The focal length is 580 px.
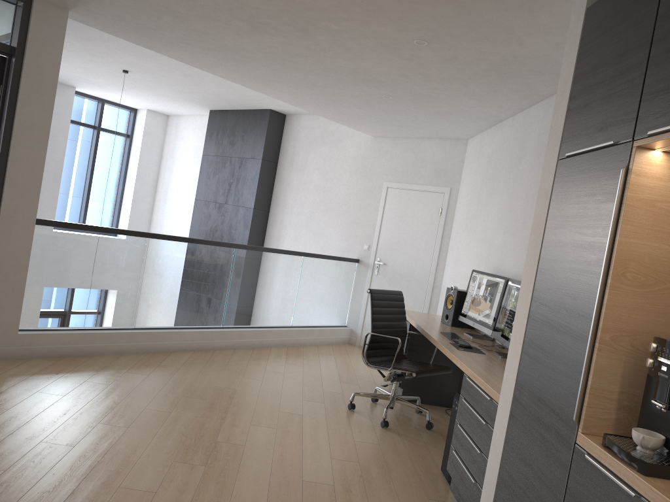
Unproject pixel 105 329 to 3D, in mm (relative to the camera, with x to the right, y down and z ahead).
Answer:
(-2018, 686, 5092)

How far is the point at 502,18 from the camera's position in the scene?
3154 millimetres

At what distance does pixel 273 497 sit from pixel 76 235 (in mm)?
2922

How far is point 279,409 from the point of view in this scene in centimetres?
439

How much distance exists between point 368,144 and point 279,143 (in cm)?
170

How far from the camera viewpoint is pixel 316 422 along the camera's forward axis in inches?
167

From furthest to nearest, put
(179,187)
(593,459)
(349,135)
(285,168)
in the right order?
1. (179,187)
2. (285,168)
3. (349,135)
4. (593,459)

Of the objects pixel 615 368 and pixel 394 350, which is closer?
pixel 615 368

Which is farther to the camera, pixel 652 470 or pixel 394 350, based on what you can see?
pixel 394 350

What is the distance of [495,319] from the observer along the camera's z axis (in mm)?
4402

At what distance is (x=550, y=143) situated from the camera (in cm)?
275

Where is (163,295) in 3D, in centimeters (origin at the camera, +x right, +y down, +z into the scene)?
(-162, 42, 549)

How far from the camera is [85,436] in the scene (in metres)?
3.31

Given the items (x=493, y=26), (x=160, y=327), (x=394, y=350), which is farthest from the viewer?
(x=160, y=327)

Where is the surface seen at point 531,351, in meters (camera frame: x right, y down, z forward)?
(0.87, 0.45, 2.57)

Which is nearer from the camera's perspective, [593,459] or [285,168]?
[593,459]

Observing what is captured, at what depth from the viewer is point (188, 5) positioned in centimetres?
382

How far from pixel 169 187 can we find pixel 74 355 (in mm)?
6213

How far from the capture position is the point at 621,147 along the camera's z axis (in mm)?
2110

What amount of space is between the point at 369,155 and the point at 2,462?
5652 mm

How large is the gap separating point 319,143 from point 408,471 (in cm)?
545

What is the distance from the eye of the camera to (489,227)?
5349 mm

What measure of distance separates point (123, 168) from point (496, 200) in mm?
7763
